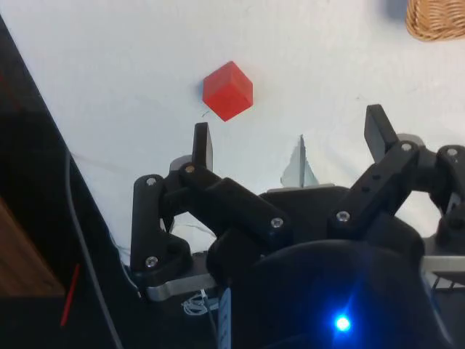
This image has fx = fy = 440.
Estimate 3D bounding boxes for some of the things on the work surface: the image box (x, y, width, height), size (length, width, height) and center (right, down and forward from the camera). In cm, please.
- red cube: [203, 61, 50, 60], [5.1, 5.0, 5.3], [-0.5, -11.8, 60.3] cm

